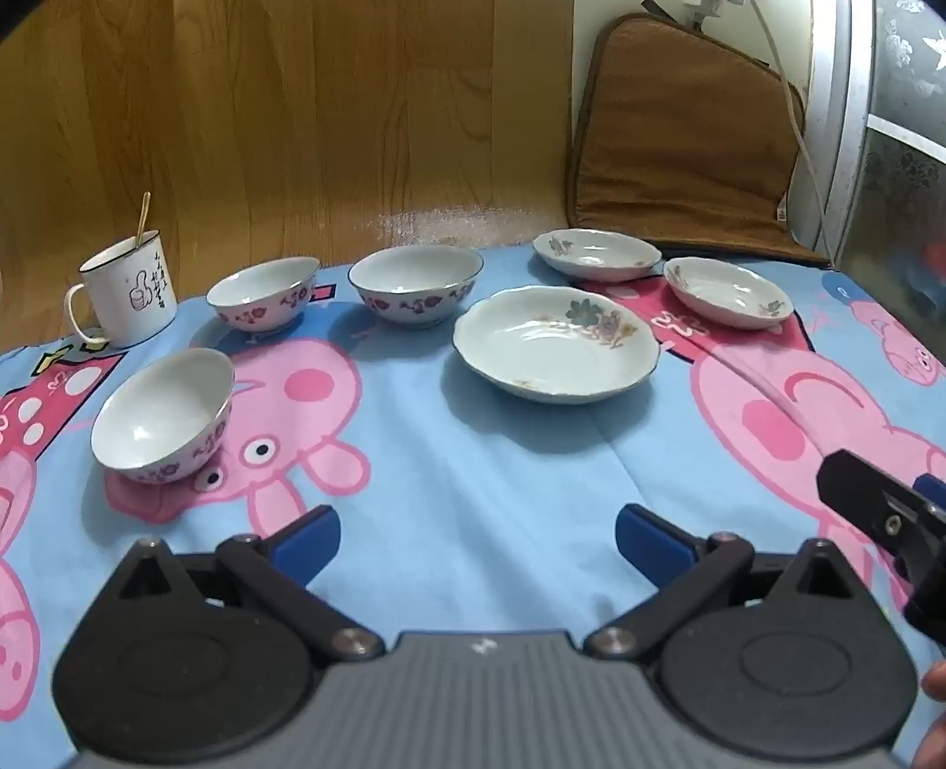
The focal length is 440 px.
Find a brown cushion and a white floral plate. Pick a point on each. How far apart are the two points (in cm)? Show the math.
Brown cushion: pixel (684, 153), depth ≈ 43.1 cm
White floral plate: pixel (543, 343), depth ≈ 27.2 cm
Offset across the image ≈ 33.8 cm
Depth offset = 43.1 - 27.2 = 15.9 cm
Straight-line distance = √(offset across the image² + depth offset²) = √(33.8² + 15.9²) = 37.4 cm
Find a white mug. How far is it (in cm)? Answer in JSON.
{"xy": [126, 278], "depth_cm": 27.0}
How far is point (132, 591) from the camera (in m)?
0.064
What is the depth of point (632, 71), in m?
0.356
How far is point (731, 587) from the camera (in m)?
0.077
